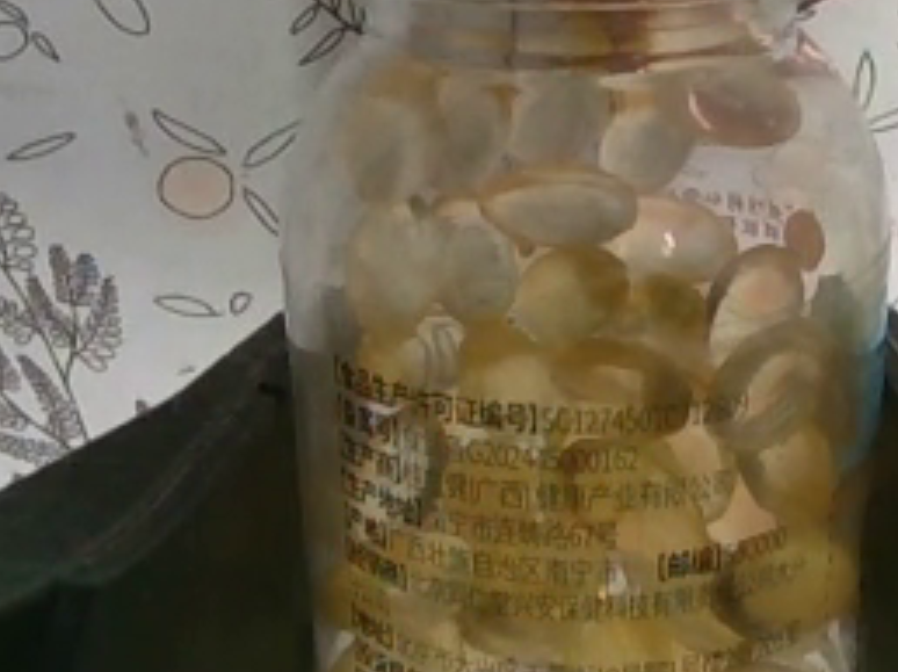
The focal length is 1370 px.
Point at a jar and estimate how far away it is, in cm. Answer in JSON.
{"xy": [586, 238], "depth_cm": 9.7}
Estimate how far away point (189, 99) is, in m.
0.160
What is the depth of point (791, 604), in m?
0.106
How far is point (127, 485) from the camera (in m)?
0.089
